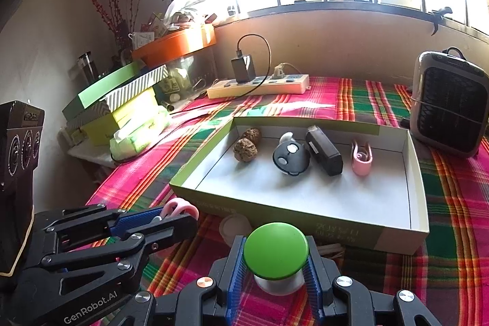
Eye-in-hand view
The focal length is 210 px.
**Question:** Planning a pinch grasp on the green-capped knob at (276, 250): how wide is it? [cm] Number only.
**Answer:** 3.2

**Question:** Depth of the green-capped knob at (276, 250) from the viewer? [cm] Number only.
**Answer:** 10.1

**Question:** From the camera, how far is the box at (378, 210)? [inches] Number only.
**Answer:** 7.1

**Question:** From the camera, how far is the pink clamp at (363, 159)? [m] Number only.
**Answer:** 0.216

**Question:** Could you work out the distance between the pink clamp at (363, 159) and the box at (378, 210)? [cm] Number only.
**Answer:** 6.4

